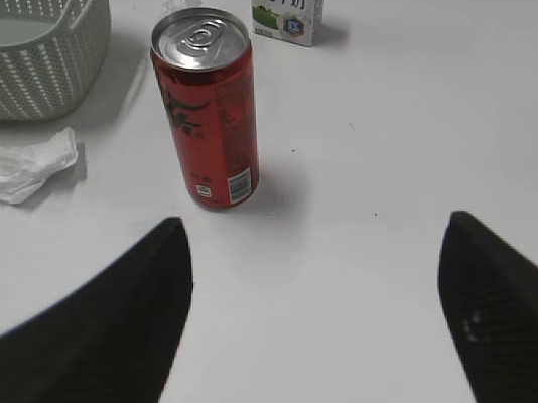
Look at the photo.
TCP correction for the red can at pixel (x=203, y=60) - Left: 5.9 cm and up: 0.9 cm.
forward reach from the jaw tips to the red can - 16.2 cm.
